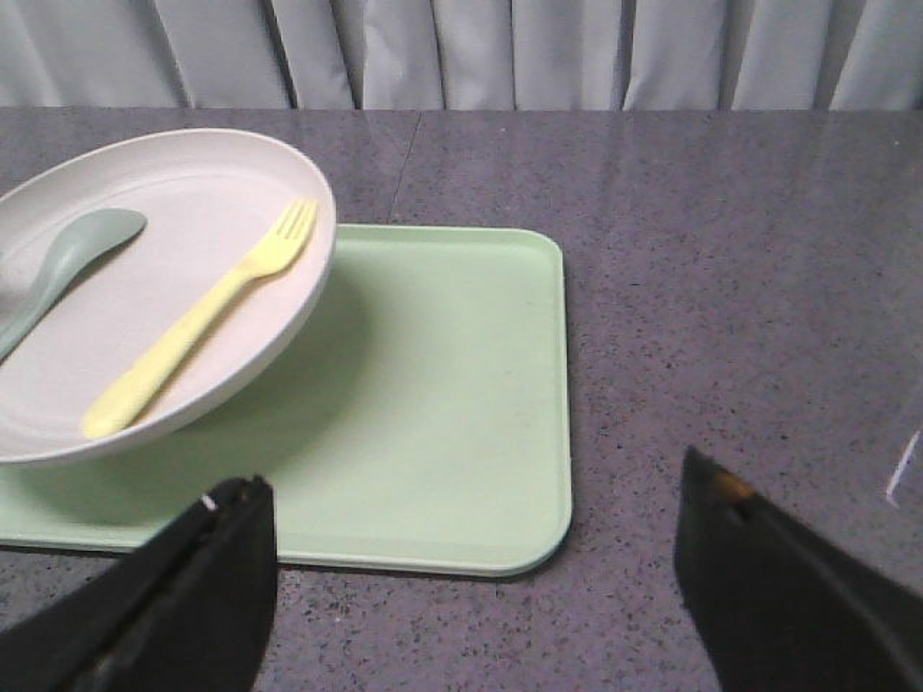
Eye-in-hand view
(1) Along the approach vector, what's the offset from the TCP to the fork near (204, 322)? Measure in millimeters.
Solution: 258
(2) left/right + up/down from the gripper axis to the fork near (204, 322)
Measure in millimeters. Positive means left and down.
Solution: (139, 59)
